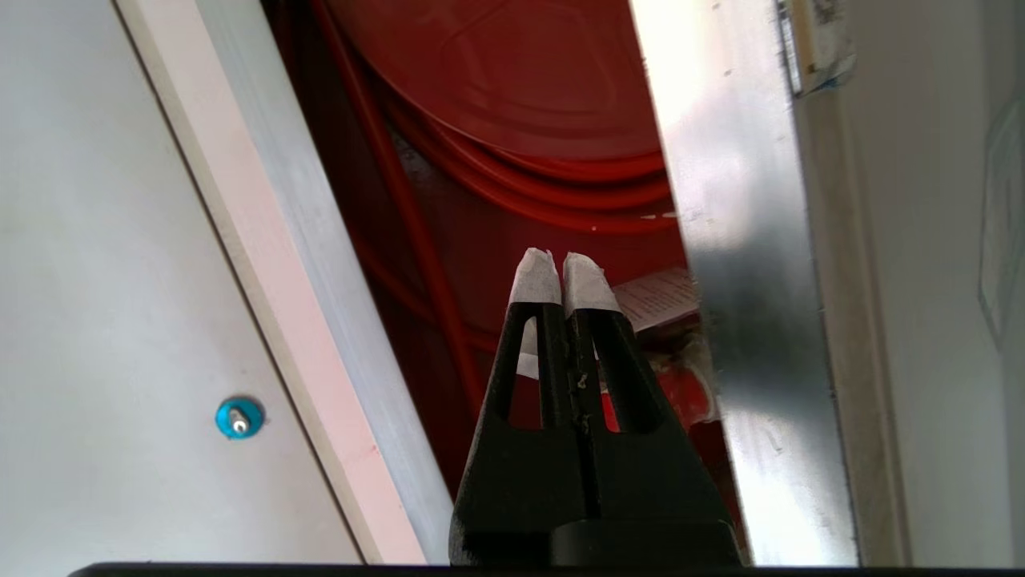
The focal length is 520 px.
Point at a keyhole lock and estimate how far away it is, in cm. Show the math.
Position in the image: (240, 411)
Edge pixels: (215, 417), (263, 417)
Size in pixels = 263 - 215 = 48 px
True size: about 5.1 cm
Depth = focal length * true size / size in pixels = 520 * 5.1 / 48 = 55.2 cm
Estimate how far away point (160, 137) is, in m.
0.514
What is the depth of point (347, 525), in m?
0.630
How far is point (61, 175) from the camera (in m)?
0.505
